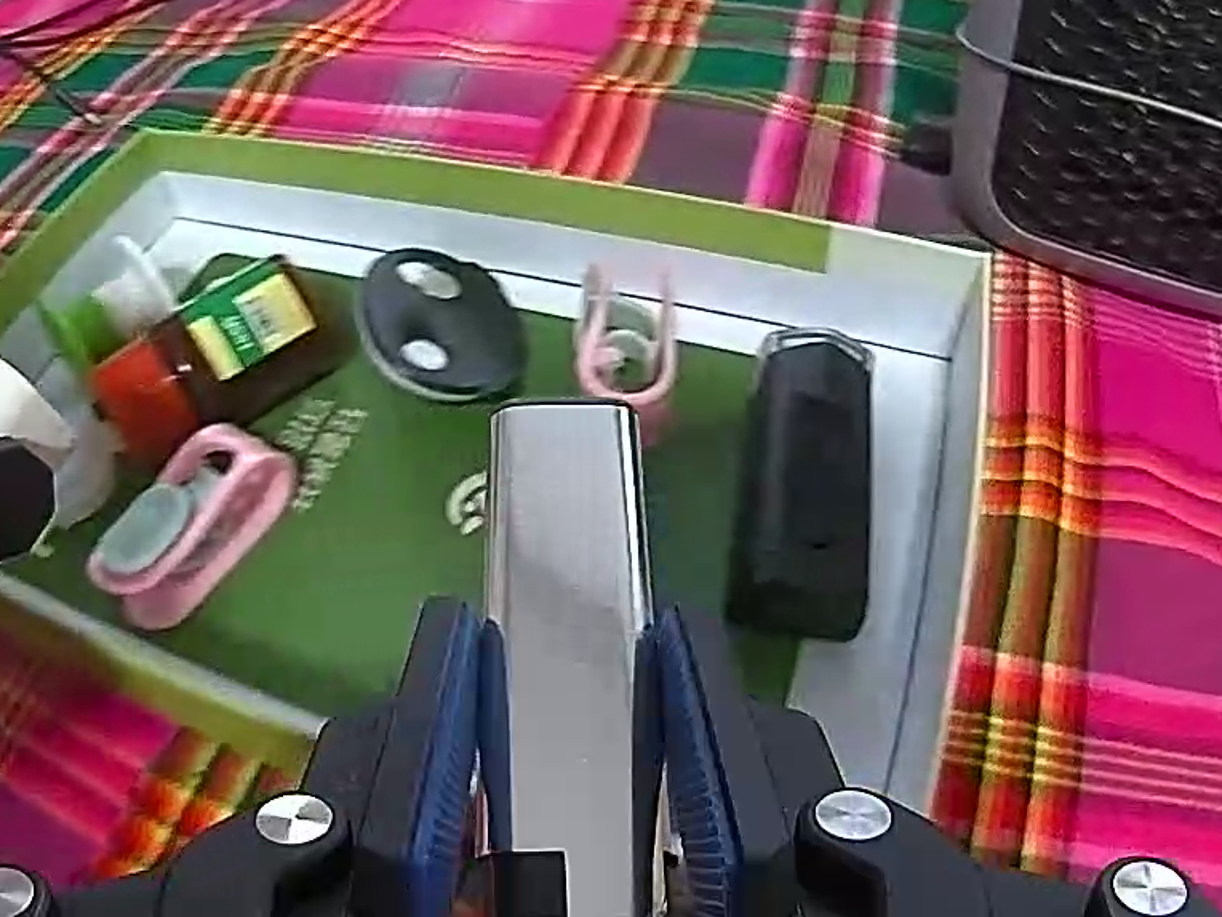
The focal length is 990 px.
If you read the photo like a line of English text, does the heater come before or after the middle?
after
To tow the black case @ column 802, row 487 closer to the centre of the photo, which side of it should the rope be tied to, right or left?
left
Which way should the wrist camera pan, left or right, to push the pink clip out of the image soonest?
right
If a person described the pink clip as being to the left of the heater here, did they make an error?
no
